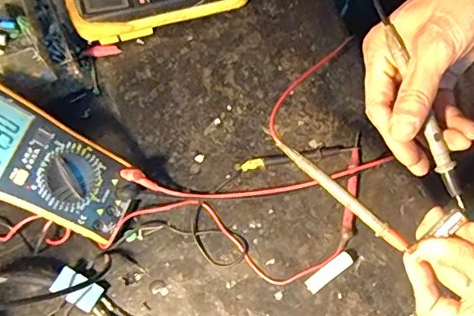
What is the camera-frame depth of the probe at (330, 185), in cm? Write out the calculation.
Edge pixels: (270, 135), (407, 249)
Real size across the line of sight ~ 14.2 cm
Size in pixels = sqrt((407 - 270)**2 + (249 - 135)**2) = 178 px
Focal length ~ 510 px
Distance from the camera = focal length * real size / size in pixels = 510 * 14.2 / 178 = 40.7 cm
